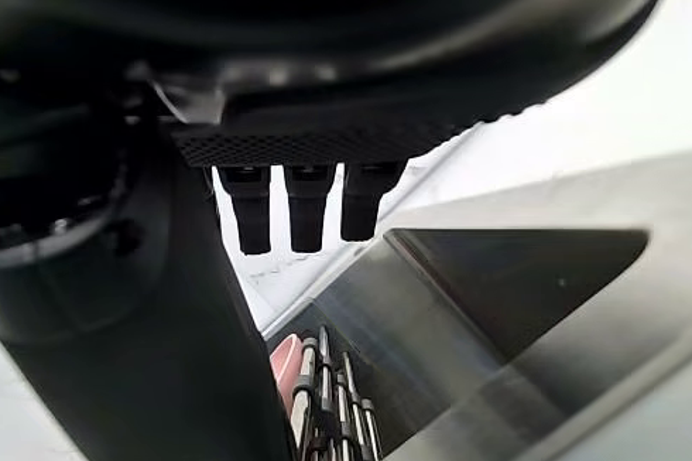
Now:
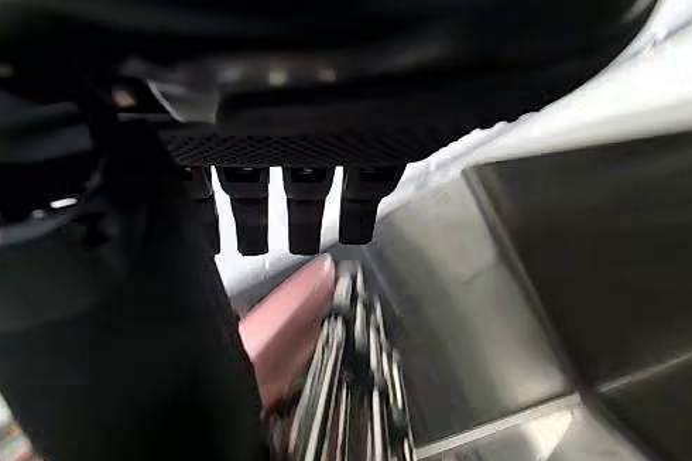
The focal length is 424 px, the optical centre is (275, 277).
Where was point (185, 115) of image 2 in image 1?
on the gripper
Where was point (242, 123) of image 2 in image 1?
on the gripper
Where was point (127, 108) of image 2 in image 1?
on the gripper
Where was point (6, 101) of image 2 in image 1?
on the gripper
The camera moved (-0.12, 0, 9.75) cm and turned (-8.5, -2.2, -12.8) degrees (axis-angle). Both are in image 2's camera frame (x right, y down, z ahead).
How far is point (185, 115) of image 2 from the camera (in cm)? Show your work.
Match in image 1: it moves with the camera, so can't triangulate
Estimated depth: about 5.7 cm
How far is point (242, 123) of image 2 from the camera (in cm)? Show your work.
Match in image 1: it moves with the camera, so can't triangulate
Estimated depth: about 6.0 cm
